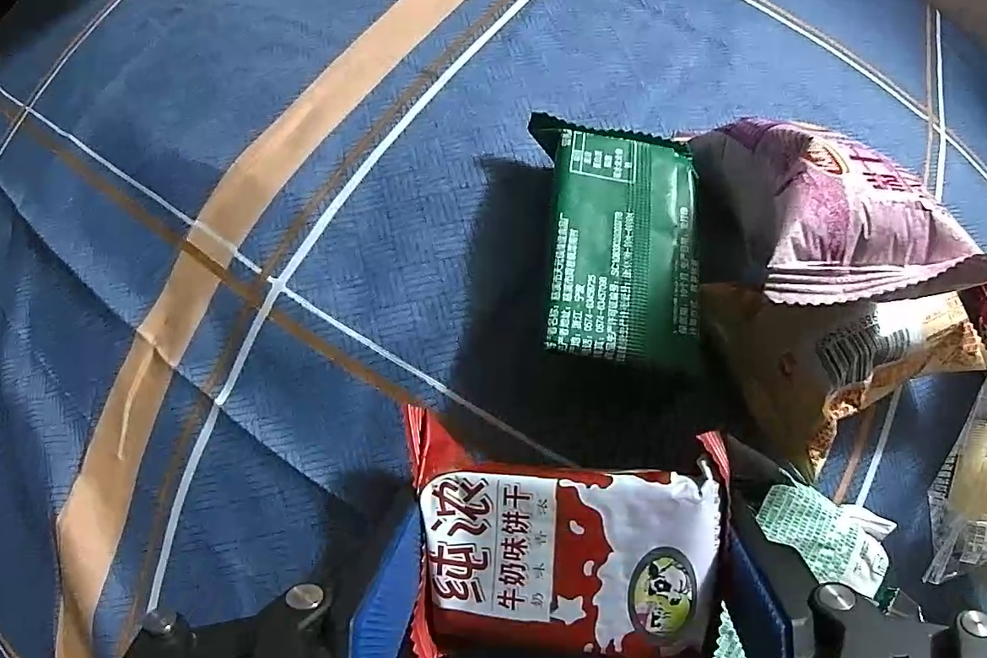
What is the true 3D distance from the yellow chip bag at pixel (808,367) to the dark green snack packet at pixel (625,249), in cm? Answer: I'd say 5.7 cm.
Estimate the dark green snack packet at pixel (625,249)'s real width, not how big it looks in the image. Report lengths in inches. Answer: Around 1.5 in across.
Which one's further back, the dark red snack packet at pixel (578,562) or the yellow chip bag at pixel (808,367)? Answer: The yellow chip bag, it's more distant.
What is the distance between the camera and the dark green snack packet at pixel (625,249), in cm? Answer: Looks like 13.1 cm.
